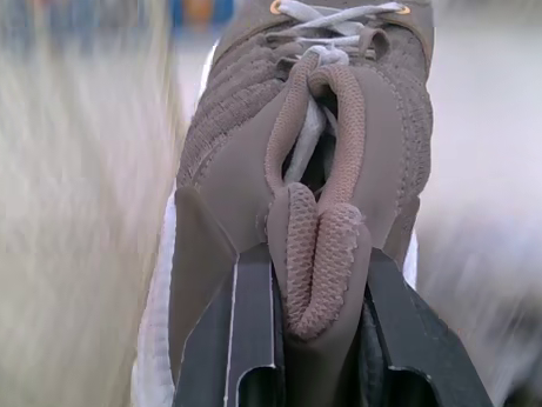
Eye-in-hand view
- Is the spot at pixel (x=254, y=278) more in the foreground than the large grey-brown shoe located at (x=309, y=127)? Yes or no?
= yes
